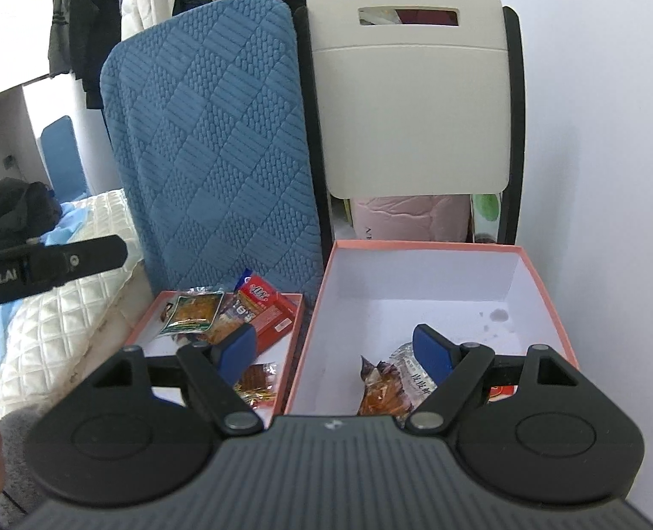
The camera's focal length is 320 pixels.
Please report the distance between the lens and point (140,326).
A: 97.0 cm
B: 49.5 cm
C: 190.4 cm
B
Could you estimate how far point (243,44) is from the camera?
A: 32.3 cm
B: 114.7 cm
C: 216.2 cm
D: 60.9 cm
A
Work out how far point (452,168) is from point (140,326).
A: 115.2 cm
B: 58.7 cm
B
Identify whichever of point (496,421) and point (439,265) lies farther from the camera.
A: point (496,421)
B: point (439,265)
B
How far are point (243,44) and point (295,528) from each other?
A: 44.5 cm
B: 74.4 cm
A
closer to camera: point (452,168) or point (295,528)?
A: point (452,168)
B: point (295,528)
B
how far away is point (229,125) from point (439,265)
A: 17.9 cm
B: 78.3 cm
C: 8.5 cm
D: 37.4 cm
D
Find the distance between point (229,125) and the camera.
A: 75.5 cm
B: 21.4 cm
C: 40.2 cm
C
